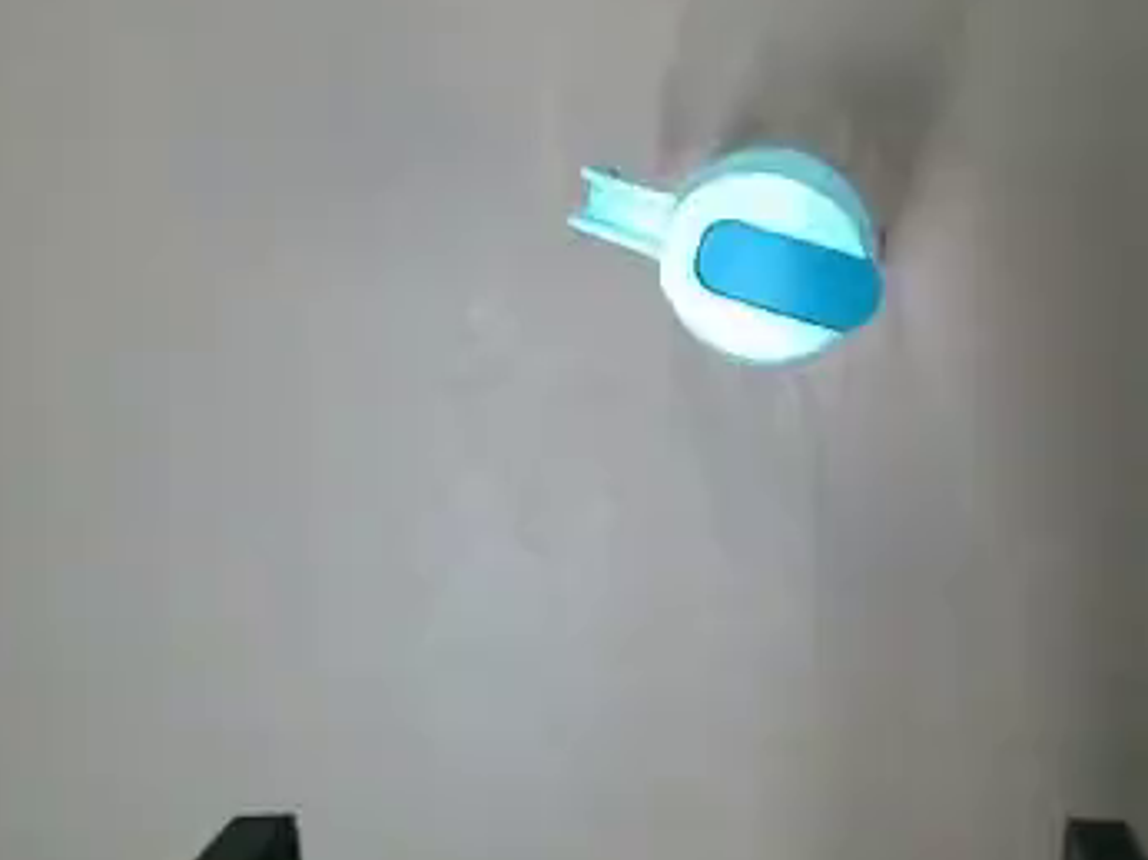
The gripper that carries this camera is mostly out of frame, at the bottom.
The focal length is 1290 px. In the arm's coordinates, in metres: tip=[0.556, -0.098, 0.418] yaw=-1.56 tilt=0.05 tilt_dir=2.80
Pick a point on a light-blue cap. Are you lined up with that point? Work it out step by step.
Light-blue cap: pixel (761, 260)
Spot straight below the gripper: (771, 376)
Offset right in the picture: about 0.002 m
Offset up in the picture: about 0.060 m
Picture right, in the arm's axes = (cos(yaw), sin(yaw)) = (cos(-1.56), sin(-1.56)) = (0.011, -1.000)
Picture up, in the arm's axes = (-sin(yaw), cos(yaw)) = (1.000, 0.011)
Move = offset right * picture right + offset up * picture up = 0.002 * (0.011, -1.000) + 0.060 * (1.000, 0.011) = (0.060, -0.001) m
Target = tip + move = (0.556, -0.098) + (0.060, -0.001) = (0.616, -0.099) m
Distance to move = sqrt(0.060^2 + (-0.001)^2) = 0.060 m
Lined up (within 0.02 m)? 0.060 >= 0.02, so no
